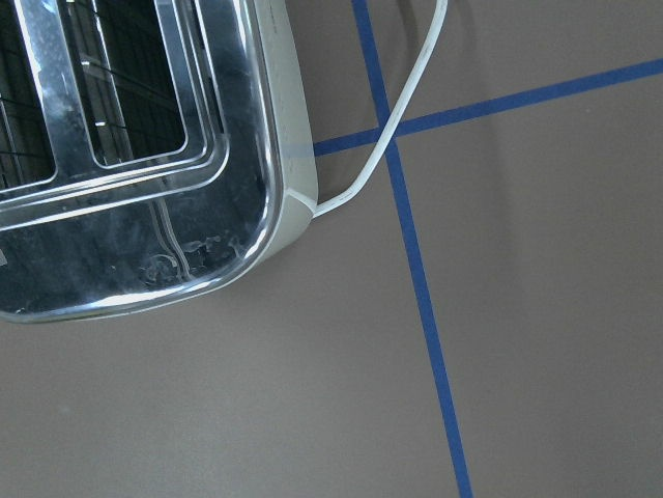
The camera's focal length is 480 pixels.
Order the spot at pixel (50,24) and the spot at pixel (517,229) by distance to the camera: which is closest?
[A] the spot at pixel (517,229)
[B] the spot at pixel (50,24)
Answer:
B
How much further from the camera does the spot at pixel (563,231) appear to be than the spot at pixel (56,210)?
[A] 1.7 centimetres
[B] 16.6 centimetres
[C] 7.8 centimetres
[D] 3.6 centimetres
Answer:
B
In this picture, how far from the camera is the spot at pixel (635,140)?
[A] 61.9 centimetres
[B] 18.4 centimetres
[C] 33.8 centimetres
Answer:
C
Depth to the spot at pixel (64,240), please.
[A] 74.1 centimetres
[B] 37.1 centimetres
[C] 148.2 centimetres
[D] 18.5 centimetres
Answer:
D
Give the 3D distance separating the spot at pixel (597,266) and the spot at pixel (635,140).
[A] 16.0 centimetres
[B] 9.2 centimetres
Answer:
B
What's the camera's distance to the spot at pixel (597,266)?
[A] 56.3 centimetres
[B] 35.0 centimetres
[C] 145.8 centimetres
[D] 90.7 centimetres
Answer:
B
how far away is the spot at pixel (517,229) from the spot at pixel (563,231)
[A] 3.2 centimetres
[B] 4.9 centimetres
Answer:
A
